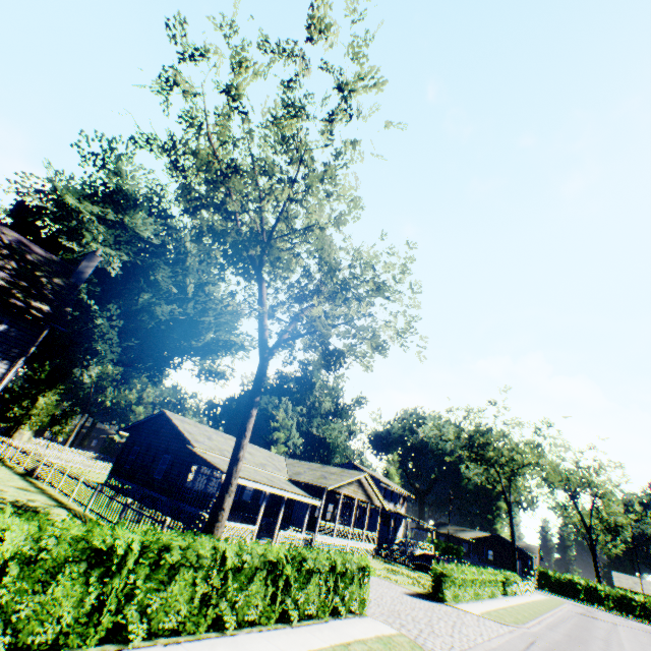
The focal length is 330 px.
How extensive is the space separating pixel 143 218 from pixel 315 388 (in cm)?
4583

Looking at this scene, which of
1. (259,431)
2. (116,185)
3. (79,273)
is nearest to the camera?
(79,273)

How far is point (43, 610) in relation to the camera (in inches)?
211

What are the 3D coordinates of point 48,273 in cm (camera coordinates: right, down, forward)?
(-1384, -262, 1625)

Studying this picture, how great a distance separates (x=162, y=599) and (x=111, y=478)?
27.0 m

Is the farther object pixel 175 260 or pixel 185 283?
pixel 185 283

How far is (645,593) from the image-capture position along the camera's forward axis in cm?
5488

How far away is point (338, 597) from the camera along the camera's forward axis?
434 inches

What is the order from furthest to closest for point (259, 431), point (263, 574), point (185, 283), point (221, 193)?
point (259, 431)
point (185, 283)
point (221, 193)
point (263, 574)

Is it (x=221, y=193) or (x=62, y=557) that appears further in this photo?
(x=221, y=193)

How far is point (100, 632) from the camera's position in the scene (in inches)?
245

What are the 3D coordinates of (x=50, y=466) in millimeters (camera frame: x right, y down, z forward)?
(-18465, 9454, 21844)

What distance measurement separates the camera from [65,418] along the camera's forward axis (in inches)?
1984

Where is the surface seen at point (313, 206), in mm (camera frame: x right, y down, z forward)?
(-481, -4869, 13375)

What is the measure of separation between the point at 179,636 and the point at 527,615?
26226 mm

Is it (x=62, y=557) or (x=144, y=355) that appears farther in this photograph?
(x=144, y=355)

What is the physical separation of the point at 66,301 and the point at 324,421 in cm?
5179

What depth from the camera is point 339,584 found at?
11.3m

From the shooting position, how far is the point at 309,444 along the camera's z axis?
67.4m

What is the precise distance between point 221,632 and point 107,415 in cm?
8364

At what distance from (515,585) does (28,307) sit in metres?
45.8

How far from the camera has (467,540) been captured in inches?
2788

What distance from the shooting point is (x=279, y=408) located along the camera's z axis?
2424 inches
